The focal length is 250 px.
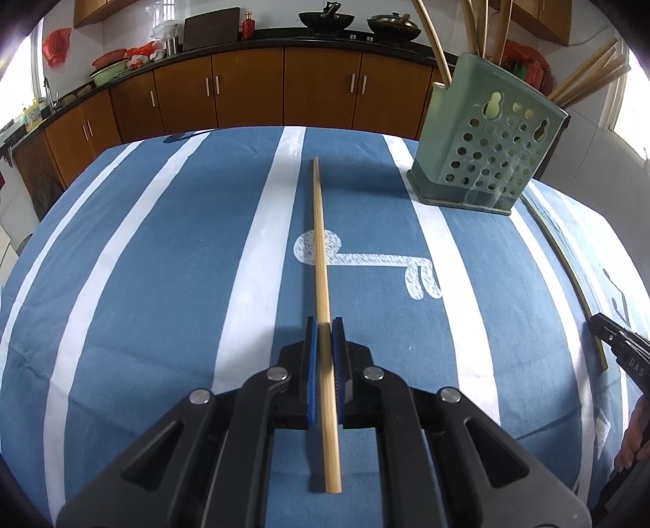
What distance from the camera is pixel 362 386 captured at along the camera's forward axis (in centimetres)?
7.2

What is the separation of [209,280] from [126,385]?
3.30 inches

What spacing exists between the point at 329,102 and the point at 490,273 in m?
1.25

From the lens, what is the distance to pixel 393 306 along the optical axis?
14.0 centimetres

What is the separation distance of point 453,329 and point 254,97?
1345 millimetres

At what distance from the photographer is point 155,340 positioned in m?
0.11

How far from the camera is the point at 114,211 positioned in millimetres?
175

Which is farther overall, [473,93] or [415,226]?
[415,226]

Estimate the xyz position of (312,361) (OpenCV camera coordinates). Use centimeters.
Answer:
(-0.4, 3.4, 8.4)

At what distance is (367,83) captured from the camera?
990mm

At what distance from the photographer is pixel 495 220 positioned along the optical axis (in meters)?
0.21

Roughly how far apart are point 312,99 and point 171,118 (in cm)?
81.6

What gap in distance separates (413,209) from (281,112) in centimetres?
122.2

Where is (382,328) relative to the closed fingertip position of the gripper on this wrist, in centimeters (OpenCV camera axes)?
(3.2, 0.0, 0.0)

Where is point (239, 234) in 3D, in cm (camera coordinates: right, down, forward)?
(-5.9, -2.1, 16.5)

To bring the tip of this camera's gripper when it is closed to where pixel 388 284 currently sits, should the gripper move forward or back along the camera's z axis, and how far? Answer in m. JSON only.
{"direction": "forward", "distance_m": 0.019}

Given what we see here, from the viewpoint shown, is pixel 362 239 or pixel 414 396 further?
pixel 362 239

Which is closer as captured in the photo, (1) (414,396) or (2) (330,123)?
(1) (414,396)

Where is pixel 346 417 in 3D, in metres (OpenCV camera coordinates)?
(0.006, 0.043, 0.061)

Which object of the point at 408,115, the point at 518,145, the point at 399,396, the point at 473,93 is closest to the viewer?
the point at 399,396

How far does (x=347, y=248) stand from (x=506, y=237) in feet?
0.54

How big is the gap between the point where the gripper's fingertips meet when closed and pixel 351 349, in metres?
0.04

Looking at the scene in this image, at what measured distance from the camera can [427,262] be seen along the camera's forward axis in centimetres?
16.4

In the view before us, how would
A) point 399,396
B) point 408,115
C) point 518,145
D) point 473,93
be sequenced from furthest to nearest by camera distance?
point 408,115 > point 518,145 > point 473,93 > point 399,396

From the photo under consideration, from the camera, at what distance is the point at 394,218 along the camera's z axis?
0.19 metres

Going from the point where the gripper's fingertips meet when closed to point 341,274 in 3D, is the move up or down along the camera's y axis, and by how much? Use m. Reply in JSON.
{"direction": "up", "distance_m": 0.029}

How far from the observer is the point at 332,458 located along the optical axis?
80 mm
